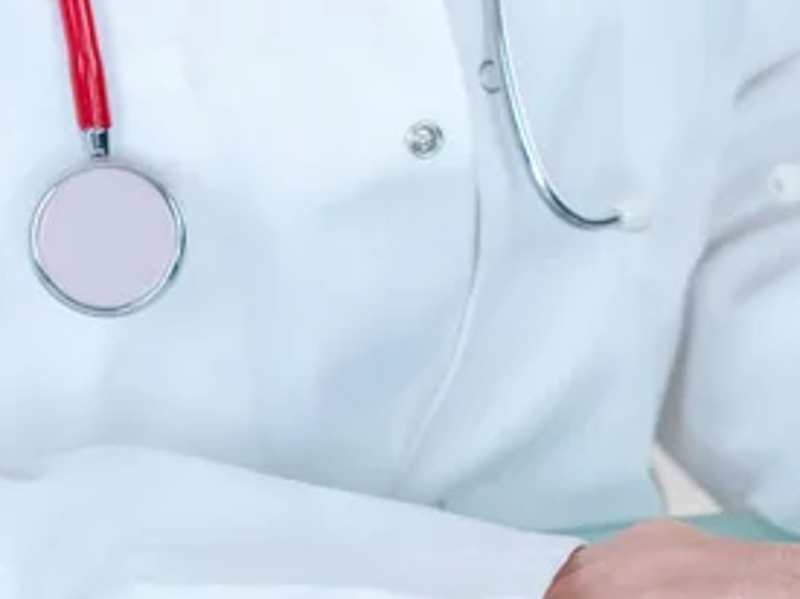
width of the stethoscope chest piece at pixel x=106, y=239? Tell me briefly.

Somewhere near 45 millimetres.

